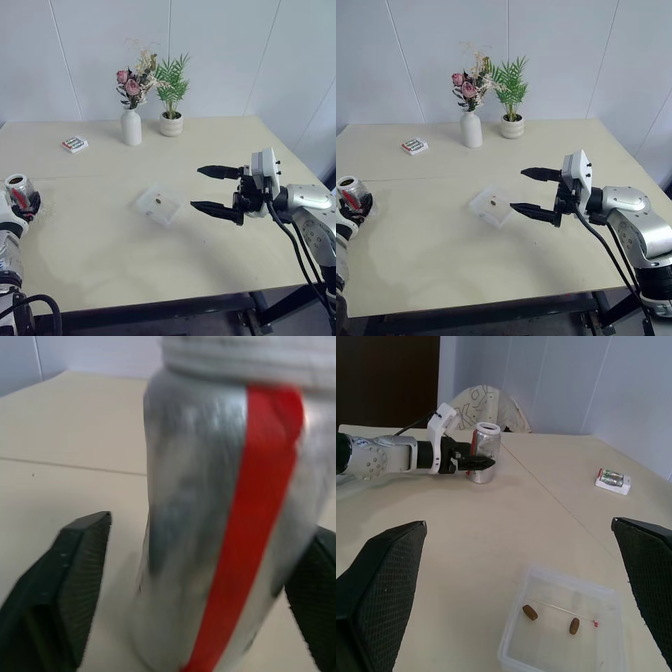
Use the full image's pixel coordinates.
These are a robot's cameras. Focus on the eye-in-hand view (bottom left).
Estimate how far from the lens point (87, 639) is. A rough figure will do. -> 0.07 m
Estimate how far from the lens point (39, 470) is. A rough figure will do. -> 0.19 m
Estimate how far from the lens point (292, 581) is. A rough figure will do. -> 0.07 m
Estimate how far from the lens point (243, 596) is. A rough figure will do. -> 0.07 m
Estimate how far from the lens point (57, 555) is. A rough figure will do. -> 0.07 m
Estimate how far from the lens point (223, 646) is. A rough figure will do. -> 0.08 m
